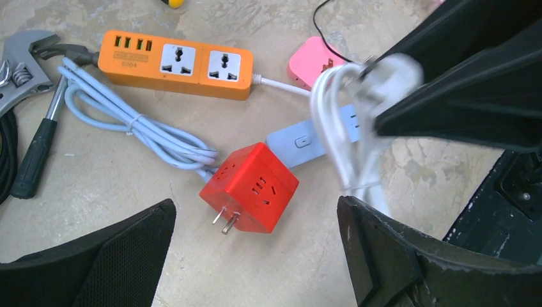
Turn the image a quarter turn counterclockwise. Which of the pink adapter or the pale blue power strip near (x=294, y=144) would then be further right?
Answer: the pale blue power strip
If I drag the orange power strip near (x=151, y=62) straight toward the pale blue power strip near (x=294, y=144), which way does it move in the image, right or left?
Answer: right
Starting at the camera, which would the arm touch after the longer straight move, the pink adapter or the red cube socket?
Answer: the pink adapter
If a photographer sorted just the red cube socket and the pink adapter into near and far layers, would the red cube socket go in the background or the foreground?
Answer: the foreground
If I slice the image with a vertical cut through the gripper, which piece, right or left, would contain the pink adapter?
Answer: right
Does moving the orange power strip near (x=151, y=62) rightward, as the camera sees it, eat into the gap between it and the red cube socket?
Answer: yes
